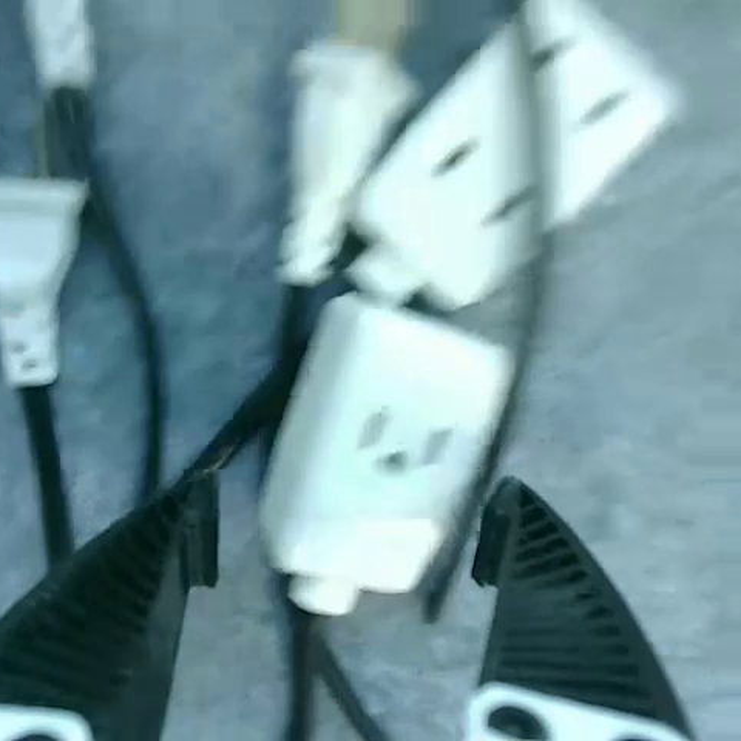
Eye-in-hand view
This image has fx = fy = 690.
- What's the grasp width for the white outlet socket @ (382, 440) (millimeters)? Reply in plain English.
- Something like 34 mm.
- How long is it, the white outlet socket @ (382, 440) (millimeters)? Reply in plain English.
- 56 mm end to end.
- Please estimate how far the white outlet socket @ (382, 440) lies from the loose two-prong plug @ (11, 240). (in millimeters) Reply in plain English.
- About 74 mm, straight-line.
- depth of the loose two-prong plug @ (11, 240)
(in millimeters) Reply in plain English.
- 124 mm.
